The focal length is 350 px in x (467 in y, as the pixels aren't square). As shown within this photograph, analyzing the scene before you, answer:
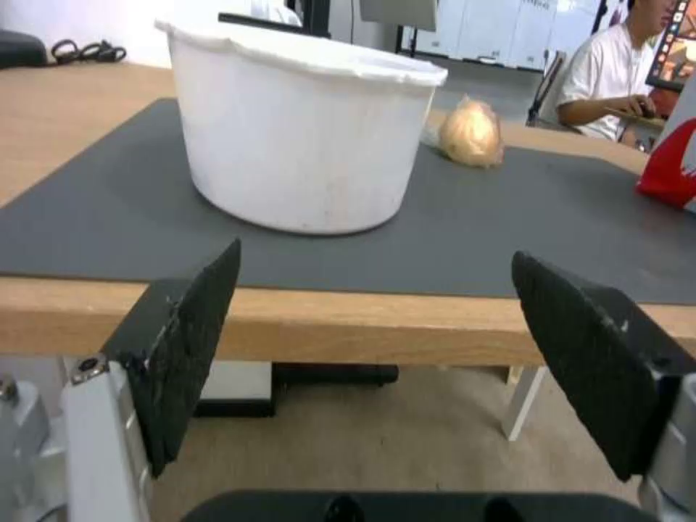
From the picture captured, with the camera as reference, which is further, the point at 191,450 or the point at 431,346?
the point at 191,450

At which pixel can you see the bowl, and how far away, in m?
(297, 138), 0.235 m

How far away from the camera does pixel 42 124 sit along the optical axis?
1.221 feet

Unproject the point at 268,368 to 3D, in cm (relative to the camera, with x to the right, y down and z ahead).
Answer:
(-23.4, 23.9, 105.8)

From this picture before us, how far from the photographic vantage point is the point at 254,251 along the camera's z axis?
0.825ft

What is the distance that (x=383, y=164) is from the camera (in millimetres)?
267

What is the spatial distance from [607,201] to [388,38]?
2622 mm

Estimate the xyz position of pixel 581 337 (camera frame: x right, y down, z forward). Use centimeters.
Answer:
(6.2, 1.5, 9.3)

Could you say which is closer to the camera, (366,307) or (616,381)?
(616,381)

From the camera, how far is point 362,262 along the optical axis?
0.864 feet

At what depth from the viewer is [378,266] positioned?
0.865 ft

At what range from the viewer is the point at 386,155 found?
0.864ft

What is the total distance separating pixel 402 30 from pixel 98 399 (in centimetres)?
279.7

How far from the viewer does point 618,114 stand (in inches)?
63.54

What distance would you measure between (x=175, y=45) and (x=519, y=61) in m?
3.295

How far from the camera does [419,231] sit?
1.041ft

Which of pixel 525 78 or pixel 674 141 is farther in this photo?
pixel 525 78

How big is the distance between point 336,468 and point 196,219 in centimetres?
89.0
